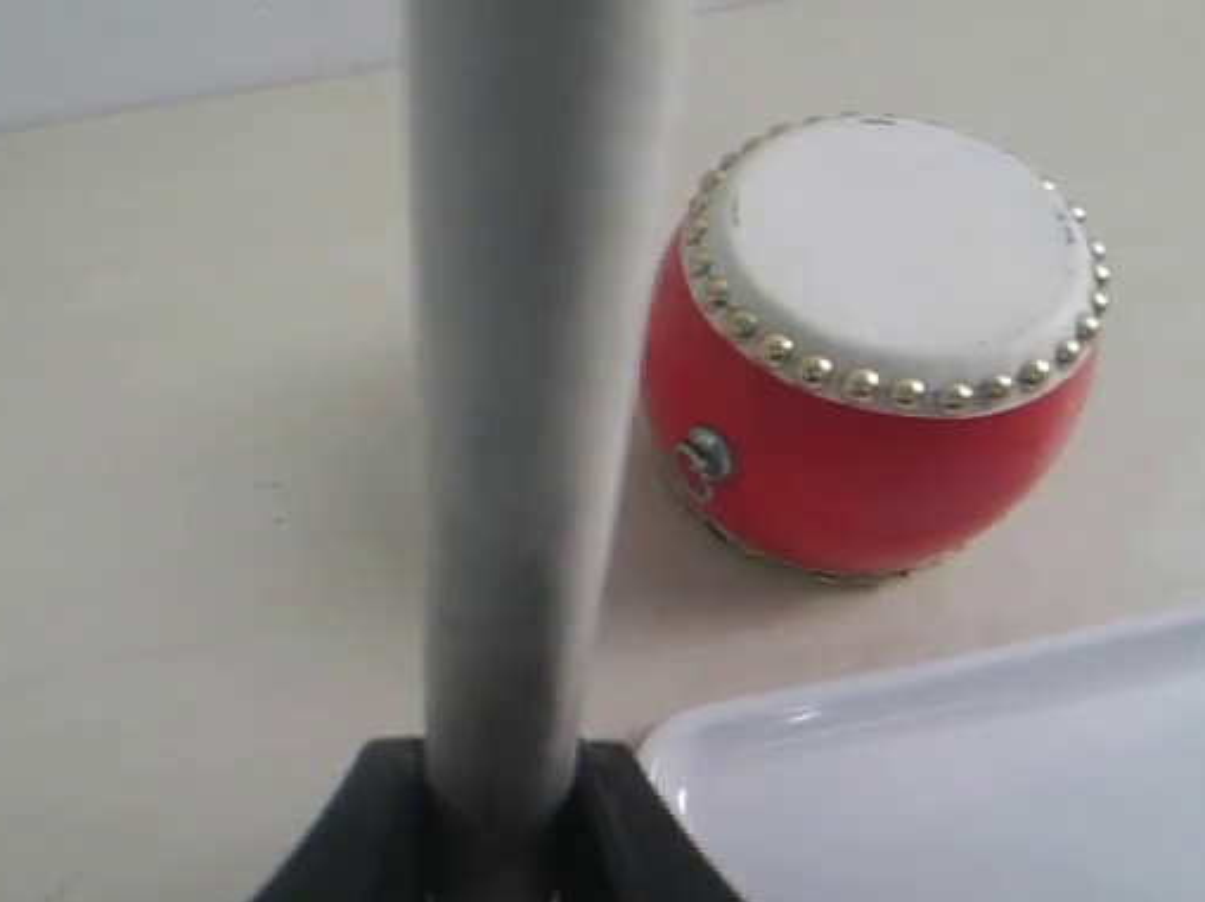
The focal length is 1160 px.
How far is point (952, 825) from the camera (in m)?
0.36
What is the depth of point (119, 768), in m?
0.37
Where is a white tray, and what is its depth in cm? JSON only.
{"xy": [1002, 841], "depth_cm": 35.3}
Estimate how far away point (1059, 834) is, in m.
0.35
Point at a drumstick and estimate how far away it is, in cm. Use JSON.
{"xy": [538, 95], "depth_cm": 5.8}
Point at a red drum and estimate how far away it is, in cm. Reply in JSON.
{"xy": [881, 301], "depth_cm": 33.8}
